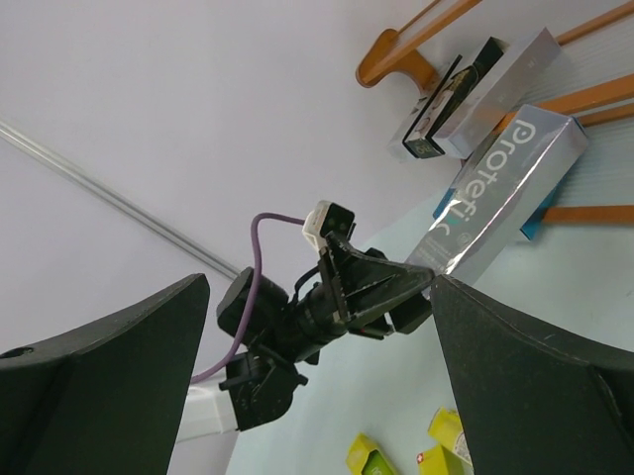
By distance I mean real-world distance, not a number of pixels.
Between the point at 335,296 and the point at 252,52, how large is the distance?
52.2 centimetres

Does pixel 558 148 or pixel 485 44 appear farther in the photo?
pixel 485 44

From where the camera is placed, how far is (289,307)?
1.368ft

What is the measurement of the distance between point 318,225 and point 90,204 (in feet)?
2.72

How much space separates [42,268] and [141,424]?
963mm

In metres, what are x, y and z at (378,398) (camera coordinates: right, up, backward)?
(0.088, -0.245, -0.595)

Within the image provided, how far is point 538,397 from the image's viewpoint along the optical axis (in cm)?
7.6

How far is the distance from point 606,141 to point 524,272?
20.9 cm

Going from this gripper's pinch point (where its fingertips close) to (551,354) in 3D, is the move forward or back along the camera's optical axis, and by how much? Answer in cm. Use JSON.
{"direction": "back", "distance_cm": 7.6}

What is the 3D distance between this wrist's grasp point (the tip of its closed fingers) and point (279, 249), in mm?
895

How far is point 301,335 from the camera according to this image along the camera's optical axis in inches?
15.86

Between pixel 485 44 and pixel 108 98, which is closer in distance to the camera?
pixel 485 44

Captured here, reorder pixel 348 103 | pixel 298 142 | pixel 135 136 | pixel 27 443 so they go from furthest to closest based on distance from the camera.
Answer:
1. pixel 135 136
2. pixel 298 142
3. pixel 348 103
4. pixel 27 443

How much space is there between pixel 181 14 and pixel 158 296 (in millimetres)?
710

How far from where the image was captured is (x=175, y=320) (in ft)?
0.39

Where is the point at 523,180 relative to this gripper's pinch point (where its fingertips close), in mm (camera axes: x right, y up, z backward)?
(148, 60, -130)

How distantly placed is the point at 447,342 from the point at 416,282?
0.18 meters

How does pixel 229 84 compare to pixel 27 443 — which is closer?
pixel 27 443

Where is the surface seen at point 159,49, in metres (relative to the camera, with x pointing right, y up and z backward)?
(-0.302, 0.355, -0.716)

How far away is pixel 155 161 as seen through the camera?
91.2 centimetres

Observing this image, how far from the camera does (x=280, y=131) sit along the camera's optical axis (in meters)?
0.79

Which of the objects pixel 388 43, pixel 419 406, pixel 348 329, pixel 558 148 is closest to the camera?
pixel 558 148

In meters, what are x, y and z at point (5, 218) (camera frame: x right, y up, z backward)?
(-0.715, 0.049, -0.865)

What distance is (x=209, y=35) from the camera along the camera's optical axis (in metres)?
0.68

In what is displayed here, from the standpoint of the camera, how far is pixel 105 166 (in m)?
0.96

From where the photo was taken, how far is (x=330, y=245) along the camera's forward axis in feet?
1.26

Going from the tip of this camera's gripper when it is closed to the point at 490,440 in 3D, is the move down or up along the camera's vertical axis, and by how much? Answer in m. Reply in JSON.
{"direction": "down", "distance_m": 0.035}
